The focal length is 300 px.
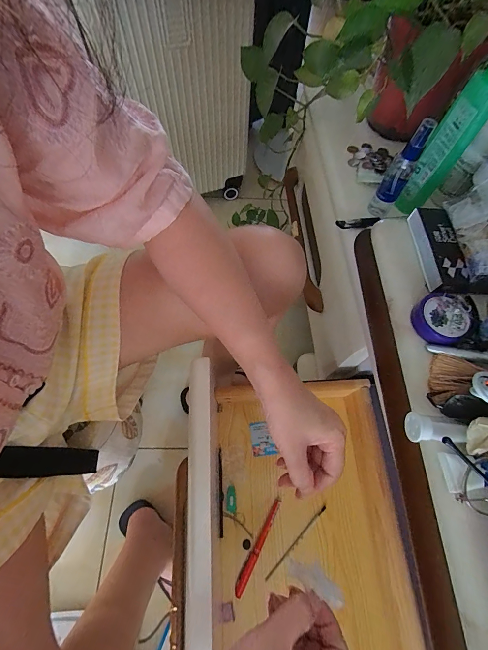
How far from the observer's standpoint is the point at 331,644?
0.231 metres

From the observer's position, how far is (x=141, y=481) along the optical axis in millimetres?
657

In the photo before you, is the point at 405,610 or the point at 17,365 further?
the point at 405,610

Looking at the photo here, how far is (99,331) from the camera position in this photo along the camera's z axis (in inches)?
14.42

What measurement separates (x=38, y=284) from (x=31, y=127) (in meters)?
0.108

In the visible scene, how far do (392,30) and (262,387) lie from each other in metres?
0.459

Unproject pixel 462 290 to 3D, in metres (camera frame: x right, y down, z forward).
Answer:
(0.230, -0.037, 0.313)

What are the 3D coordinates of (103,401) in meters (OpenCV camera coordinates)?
(-0.196, 0.107, 0.413)

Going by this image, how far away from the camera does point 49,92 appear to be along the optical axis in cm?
17.6

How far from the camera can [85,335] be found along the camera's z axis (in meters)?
0.364

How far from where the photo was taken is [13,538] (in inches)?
11.82

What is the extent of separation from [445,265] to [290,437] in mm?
243

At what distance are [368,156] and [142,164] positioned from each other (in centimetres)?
42.8

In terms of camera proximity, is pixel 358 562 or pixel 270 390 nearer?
pixel 270 390

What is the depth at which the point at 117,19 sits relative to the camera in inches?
20.73

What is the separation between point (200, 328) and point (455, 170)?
0.414m

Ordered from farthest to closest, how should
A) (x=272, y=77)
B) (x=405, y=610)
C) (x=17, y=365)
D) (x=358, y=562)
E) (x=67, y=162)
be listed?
1. (x=272, y=77)
2. (x=358, y=562)
3. (x=405, y=610)
4. (x=17, y=365)
5. (x=67, y=162)

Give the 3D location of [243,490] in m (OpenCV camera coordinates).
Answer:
(-0.001, 0.263, 0.470)

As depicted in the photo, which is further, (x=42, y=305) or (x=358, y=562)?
(x=358, y=562)

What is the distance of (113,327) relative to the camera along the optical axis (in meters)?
0.369

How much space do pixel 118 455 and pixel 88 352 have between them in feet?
0.867

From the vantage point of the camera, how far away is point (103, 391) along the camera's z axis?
40.8 centimetres

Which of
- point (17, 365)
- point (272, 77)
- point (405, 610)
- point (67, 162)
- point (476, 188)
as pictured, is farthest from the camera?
point (272, 77)
